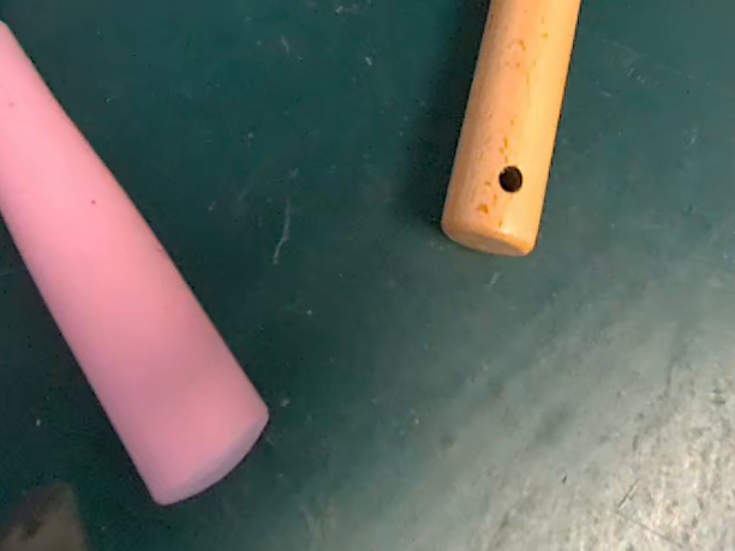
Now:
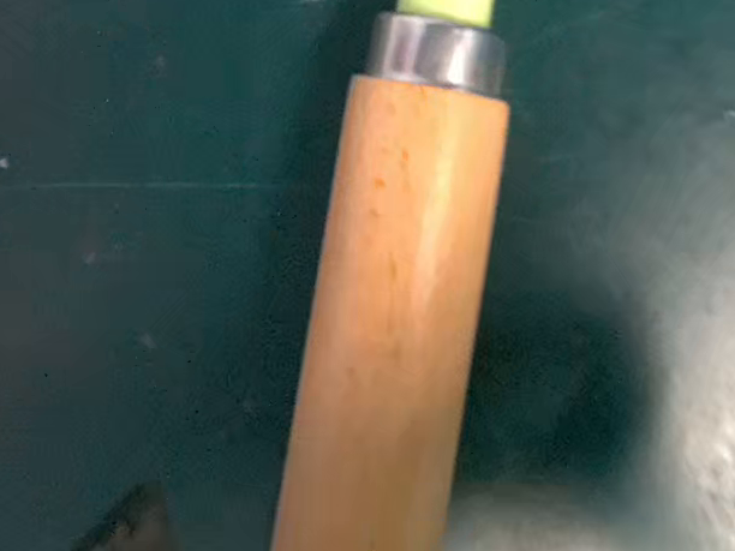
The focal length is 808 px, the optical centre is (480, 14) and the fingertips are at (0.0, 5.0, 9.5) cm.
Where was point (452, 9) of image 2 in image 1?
out of view
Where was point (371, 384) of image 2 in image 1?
[530, 48]
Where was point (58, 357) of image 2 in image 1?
[315, 61]
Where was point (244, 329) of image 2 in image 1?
[427, 63]
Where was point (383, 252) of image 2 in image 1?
out of view
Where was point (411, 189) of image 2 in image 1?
out of view
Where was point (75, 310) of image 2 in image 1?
[328, 36]
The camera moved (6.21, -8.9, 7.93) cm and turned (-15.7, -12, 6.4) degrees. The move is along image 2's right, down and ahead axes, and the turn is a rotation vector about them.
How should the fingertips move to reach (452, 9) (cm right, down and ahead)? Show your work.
Same point in image 1: out of view, so can't triangulate
Estimated depth ~ 11.2 cm
Right of the camera = (x - centre x) * depth / focal length = (452 - 480) * 11.2 / 808 = -0.4 cm
Down from the camera = (y - centre y) * depth / focal length = (9 - 14) * 11.2 / 808 = -0.1 cm
Offset = (right, down, depth) - fingertips = (-0.4, -0.1, 11.2) - (0.0, 5.0, 9.5) = (-0.4, -5.1, 1.7) cm
If I closed now, would that point be between the fingertips? no
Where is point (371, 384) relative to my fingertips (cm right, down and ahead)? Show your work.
Same point in image 1: (530, 48)
Lens distortion: small
Corrected for the turn = (530, 48) rotated by (15.7, 12, -6.4) degrees = (700, -196)
Disparity in y = -196 - 384 = -580 px
Pixels from centre = -196 - 14 = -210 px
Depth = (focal length * move down - pixels from centre * move ahead) / disparity = (808 * (-8.9) - (-210) * 7.93) / (-580) = (-7191.2 - (-1665.3)) / (-580) = -5525.9 / (-580) = 9.5 cm
Right of the camera ~ -1.3 cm
Down from the camera ~ 4.1 cm
Offset = (right, down, depth) - fingertips = (-1.3, 4.1, 9.5) - (0.0, 5.0, 9.5) = (-1.3, -0.9, 0.0) cm
If I closed now, would that point be between the fingertips? yes
